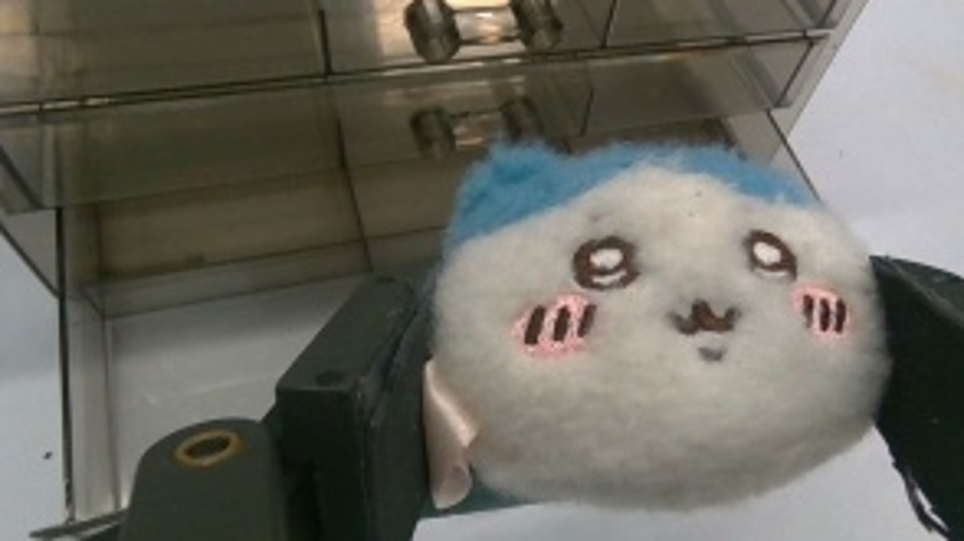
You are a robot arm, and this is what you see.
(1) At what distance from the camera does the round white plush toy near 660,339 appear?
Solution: Estimated at 73 millimetres.
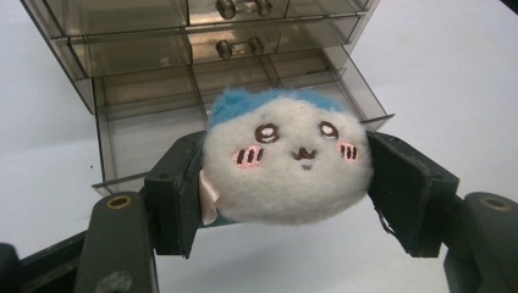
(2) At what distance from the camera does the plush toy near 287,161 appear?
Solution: Estimated at 73 millimetres.
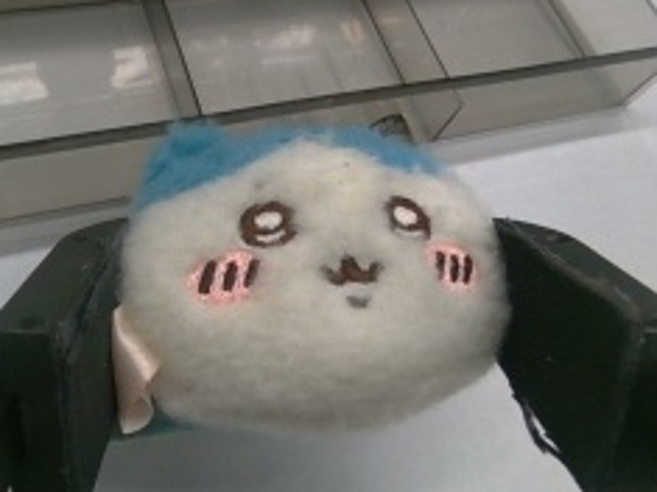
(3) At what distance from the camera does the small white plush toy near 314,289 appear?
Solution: Estimated at 73 millimetres.
